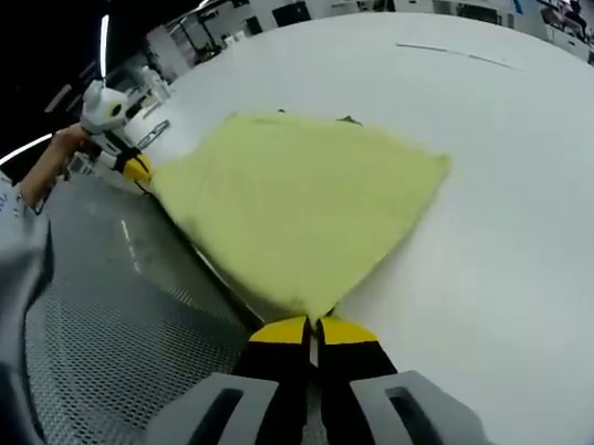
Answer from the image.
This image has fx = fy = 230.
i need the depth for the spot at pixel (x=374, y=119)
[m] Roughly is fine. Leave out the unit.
0.25
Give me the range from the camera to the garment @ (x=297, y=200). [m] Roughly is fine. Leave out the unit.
0.21
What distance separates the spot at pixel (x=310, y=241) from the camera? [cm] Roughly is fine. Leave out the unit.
18
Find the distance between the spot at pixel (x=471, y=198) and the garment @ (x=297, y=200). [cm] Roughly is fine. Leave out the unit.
16
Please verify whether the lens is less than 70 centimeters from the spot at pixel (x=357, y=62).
Yes
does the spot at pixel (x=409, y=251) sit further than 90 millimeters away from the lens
Yes
